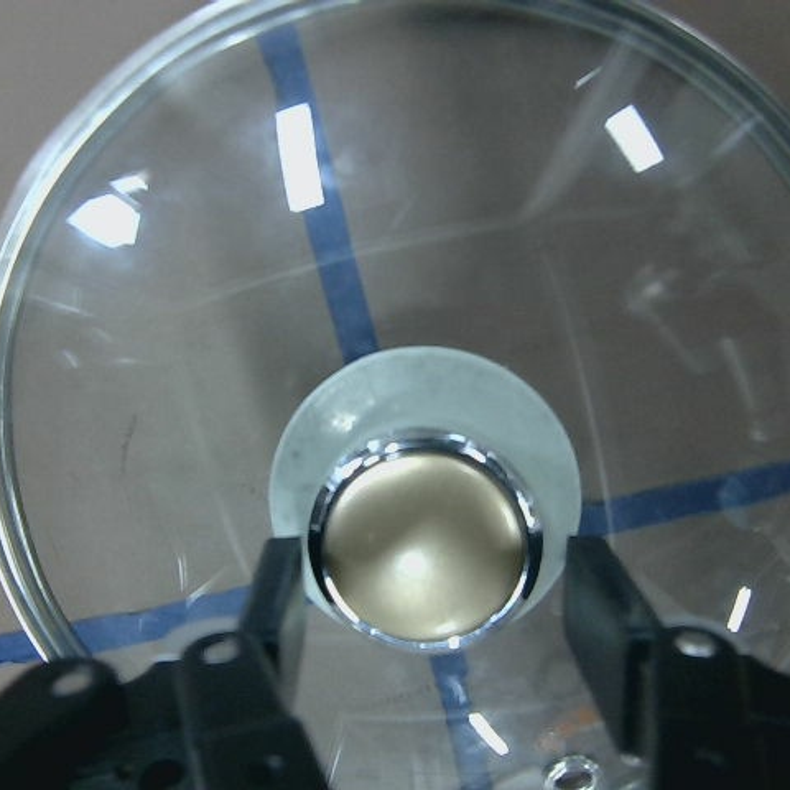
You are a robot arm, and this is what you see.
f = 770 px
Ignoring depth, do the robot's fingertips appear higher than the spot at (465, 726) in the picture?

Yes.

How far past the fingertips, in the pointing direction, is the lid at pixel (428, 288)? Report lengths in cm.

5.2 cm.

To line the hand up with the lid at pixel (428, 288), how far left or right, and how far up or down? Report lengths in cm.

Left 0.1 cm / up 5.6 cm.

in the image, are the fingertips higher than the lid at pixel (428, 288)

No.

